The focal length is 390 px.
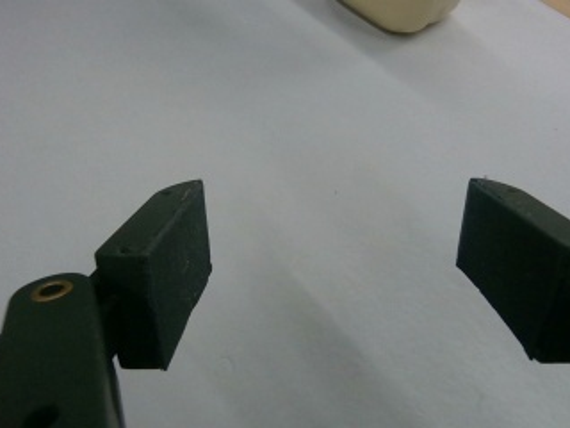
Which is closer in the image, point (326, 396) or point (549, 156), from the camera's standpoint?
point (326, 396)

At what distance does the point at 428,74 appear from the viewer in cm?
24.5

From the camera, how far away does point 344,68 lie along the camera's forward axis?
0.772ft

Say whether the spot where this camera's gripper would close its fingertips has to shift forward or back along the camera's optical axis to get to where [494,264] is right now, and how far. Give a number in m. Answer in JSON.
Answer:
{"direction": "back", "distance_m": 0.022}

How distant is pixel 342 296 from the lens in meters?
0.15

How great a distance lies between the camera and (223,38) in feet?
0.77

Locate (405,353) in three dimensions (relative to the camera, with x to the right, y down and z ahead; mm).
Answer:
(45, 52, 142)

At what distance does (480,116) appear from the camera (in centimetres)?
22.7

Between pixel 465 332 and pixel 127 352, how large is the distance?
0.13m

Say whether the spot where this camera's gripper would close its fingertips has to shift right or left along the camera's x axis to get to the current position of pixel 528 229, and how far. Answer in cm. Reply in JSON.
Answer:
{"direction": "right", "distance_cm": 3.6}

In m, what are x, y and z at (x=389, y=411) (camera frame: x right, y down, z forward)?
(0.036, 0.067, 0.130)

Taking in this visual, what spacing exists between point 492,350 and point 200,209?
125 millimetres

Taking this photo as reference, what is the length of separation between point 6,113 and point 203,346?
141 millimetres

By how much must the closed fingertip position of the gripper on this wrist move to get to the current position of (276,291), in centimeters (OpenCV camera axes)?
(-1.8, 2.3, 3.8)

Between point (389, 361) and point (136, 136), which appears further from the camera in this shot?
point (136, 136)

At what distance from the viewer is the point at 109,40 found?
0.718 feet

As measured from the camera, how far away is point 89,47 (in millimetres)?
214

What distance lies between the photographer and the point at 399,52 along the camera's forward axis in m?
0.25

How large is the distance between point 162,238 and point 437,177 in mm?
157

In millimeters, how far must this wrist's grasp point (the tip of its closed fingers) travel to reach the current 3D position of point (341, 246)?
54

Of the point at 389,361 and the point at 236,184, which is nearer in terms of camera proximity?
the point at 389,361

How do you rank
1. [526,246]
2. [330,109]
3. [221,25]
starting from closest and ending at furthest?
1. [526,246]
2. [330,109]
3. [221,25]

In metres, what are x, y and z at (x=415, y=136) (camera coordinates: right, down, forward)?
(0.072, -0.043, 0.210)

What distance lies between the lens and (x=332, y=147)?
196 mm

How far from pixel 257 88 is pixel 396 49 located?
0.11m

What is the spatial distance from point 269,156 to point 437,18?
17.3 centimetres

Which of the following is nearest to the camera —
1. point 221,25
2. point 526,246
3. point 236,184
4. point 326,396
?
point 526,246
